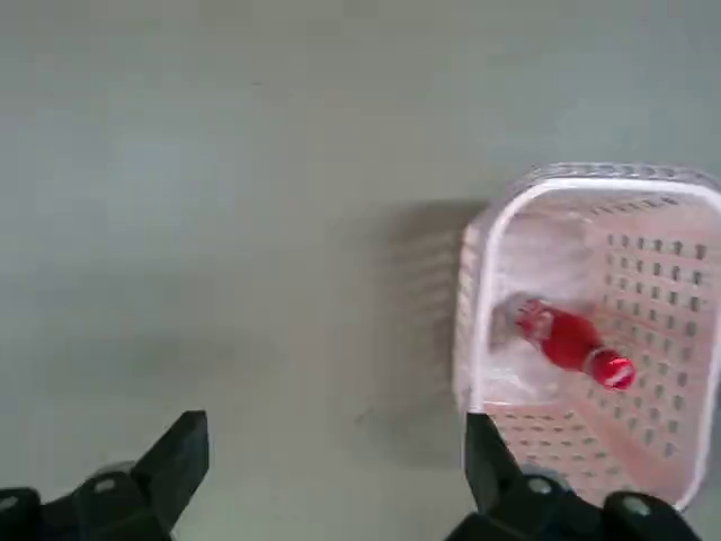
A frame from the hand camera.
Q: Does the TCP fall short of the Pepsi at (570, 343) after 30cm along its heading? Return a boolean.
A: false
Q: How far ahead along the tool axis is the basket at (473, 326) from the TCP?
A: 18.7cm
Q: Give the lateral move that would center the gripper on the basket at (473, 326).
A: 9.2cm to the right
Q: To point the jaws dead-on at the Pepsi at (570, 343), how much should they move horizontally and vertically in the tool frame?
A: 18.1cm to the right and 3.3cm down
